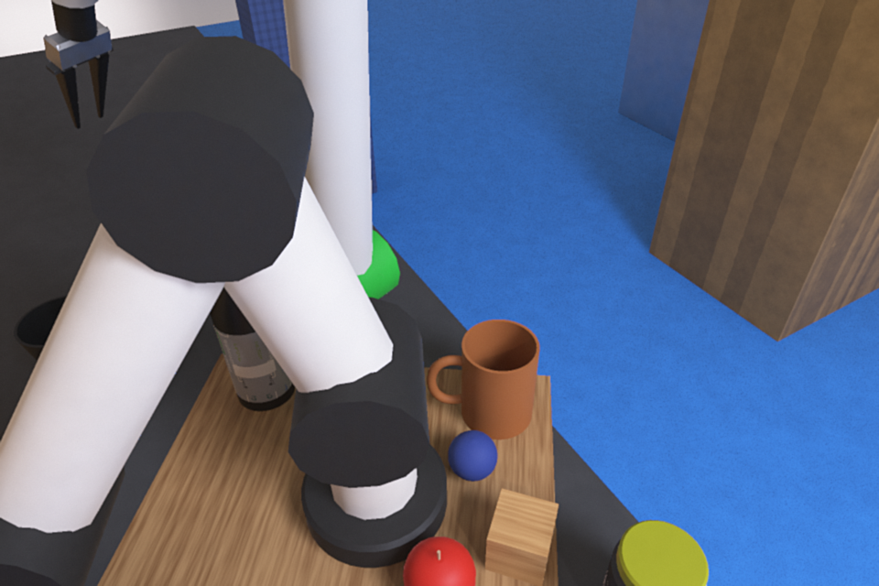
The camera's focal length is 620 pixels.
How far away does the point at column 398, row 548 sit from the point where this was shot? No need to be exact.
21 in.
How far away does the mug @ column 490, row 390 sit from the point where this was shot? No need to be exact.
24 in.
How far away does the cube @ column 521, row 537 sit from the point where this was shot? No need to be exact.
20 in.
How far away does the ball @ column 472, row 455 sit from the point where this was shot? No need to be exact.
23 in.
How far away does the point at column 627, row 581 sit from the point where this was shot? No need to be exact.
18 in.
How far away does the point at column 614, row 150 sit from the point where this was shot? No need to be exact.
108 in.
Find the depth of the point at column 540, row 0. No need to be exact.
182 in.
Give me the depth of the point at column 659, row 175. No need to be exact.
101 in.
